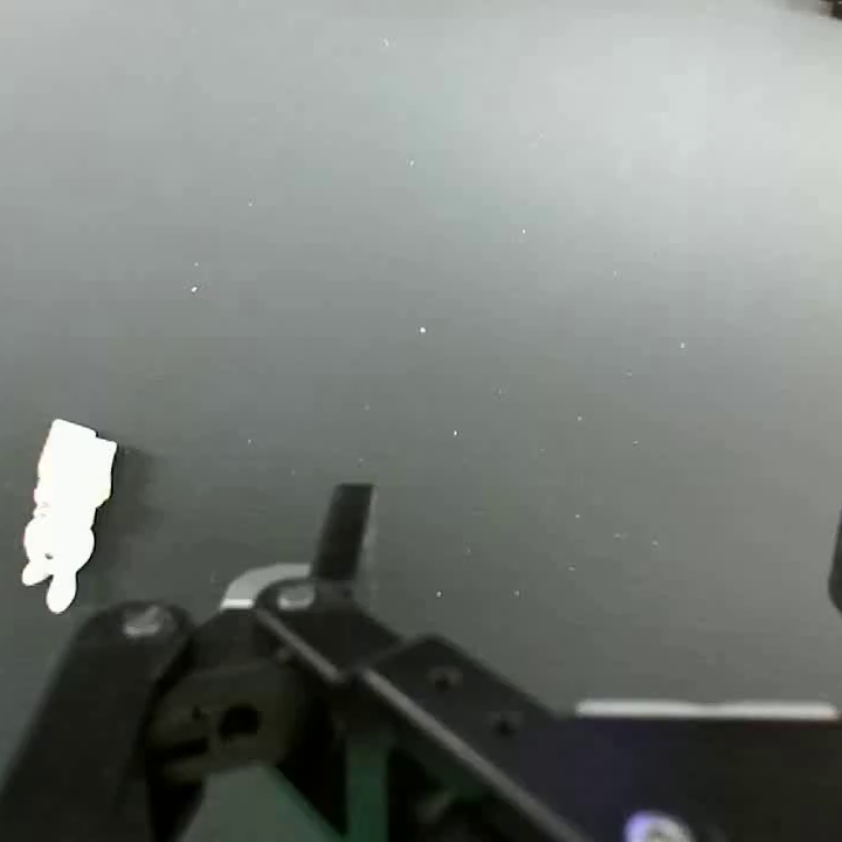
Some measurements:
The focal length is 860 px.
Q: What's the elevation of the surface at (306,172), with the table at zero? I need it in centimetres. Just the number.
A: 0.0
